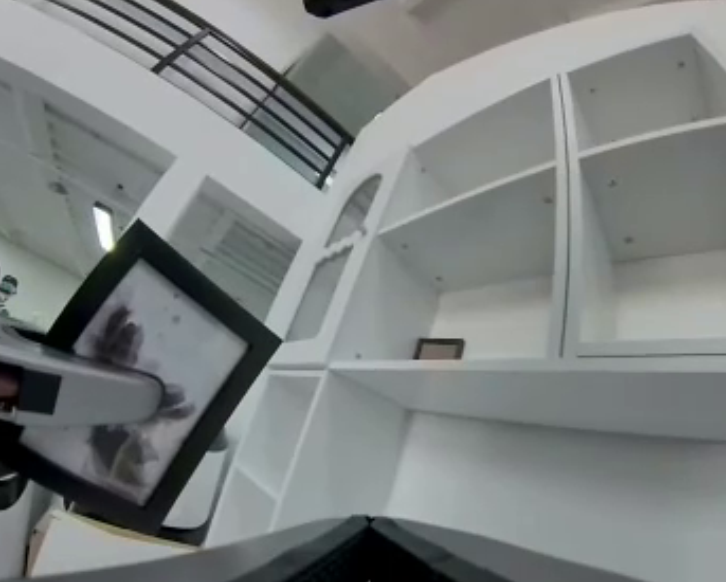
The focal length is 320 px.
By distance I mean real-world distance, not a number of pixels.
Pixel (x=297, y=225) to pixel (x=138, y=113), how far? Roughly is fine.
127 centimeters
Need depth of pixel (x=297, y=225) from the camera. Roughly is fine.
227 centimeters
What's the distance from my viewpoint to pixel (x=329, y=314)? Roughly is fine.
65 centimeters
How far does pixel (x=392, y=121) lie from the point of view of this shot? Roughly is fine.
225 centimeters
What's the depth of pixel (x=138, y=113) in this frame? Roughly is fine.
173 centimeters
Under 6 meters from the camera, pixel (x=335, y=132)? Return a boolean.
true
